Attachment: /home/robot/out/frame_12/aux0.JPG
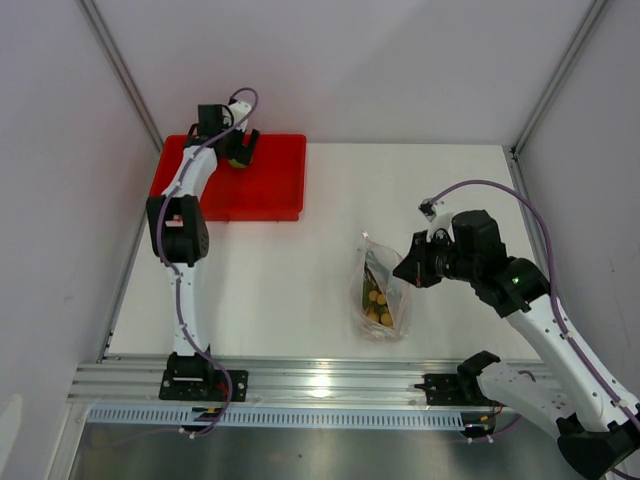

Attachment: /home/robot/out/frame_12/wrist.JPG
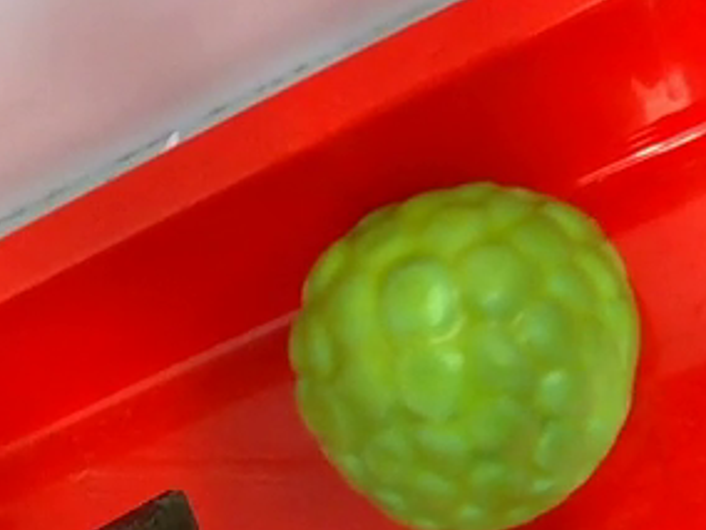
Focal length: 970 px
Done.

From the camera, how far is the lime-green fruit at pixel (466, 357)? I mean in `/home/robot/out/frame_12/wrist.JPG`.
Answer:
Roughly 7.1 in.
